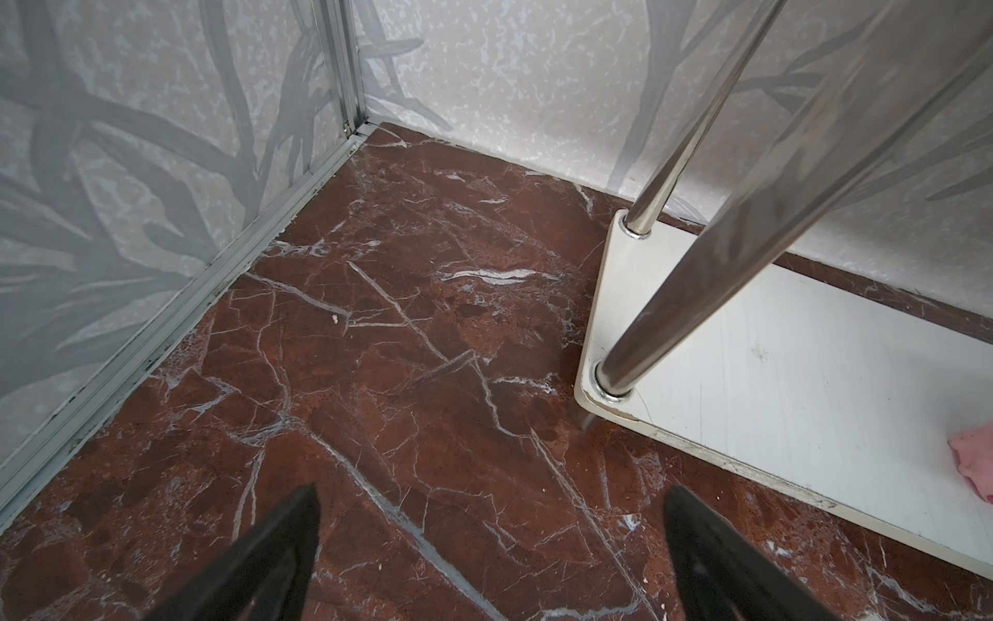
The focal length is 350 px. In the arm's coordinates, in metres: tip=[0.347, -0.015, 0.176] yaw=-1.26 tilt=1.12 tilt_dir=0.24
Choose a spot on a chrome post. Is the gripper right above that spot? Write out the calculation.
Chrome post: at (781, 197)
Spot straight below the gripper: (449, 558)
Error right in the picture ≈ 0.087 m
Error up in the picture ≈ 0.079 m
Picture right, in the arm's axes = (cos(yaw), sin(yaw)) = (cos(-1.26), sin(-1.26)) = (0.306, -0.952)
Picture up, in the arm's axes = (-sin(yaw), cos(yaw)) = (0.952, 0.306)
Move = error right × picture right + error up × picture up = 0.087 × (0.306, -0.952) + 0.079 × (0.952, 0.306) = (0.102, -0.059) m
New position = tip + move = (0.347, -0.015) + (0.102, -0.059) = (0.449, -0.074) m
Distance to move = √(0.102² + (-0.059)²) = 0.118 m
Lined up (within 0.02 m)? 0.118 ≥ 0.02, so no
